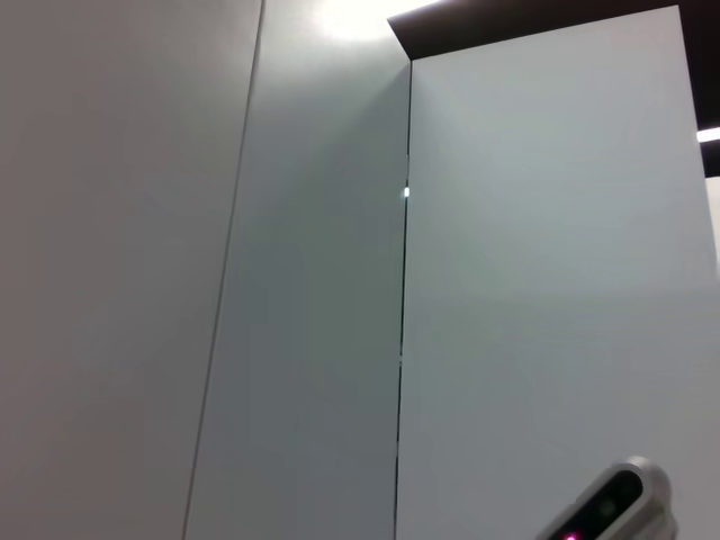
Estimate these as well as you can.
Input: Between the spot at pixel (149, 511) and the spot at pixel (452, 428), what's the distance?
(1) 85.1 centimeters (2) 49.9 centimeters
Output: 2
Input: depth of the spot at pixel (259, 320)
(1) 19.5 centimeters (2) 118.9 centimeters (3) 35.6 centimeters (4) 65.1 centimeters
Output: 4
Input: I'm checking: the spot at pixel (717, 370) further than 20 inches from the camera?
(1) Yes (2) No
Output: 1
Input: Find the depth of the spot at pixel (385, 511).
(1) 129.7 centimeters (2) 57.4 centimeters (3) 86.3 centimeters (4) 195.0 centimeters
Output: 3
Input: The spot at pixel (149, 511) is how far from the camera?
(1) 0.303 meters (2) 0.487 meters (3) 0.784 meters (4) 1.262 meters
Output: 2
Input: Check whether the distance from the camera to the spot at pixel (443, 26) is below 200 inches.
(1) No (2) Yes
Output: 2
